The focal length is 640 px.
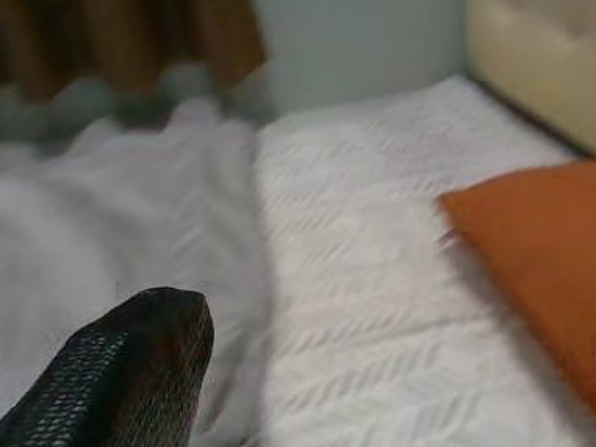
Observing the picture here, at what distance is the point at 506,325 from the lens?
546mm

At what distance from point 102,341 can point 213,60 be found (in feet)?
2.844

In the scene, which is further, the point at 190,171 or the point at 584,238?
the point at 190,171

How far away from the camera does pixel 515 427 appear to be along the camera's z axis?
1.476ft

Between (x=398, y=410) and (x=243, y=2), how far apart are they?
649 mm

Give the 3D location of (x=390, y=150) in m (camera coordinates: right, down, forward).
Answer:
(0.130, -0.101, 0.887)

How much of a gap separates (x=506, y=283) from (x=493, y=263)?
26 mm

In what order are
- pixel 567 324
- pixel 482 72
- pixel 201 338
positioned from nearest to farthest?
pixel 201 338, pixel 567 324, pixel 482 72

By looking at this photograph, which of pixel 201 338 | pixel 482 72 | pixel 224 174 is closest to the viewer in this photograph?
pixel 201 338

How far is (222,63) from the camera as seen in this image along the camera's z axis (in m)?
0.910

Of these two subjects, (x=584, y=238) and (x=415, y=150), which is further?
(x=415, y=150)

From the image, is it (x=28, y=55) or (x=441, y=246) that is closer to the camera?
(x=441, y=246)

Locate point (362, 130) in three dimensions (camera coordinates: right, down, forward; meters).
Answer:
(0.097, -0.139, 0.954)

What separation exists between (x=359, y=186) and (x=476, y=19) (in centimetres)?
36.3

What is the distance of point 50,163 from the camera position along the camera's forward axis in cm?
95.3

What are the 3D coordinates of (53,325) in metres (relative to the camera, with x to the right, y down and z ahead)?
(-0.233, 0.100, 0.633)

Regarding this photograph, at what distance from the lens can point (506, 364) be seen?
50.7cm

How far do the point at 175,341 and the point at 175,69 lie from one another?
0.952m

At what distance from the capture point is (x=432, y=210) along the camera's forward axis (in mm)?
742

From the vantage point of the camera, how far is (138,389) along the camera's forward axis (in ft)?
0.243

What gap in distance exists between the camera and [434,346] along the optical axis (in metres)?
0.543

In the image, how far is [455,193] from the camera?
614 millimetres

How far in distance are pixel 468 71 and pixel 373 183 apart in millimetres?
386
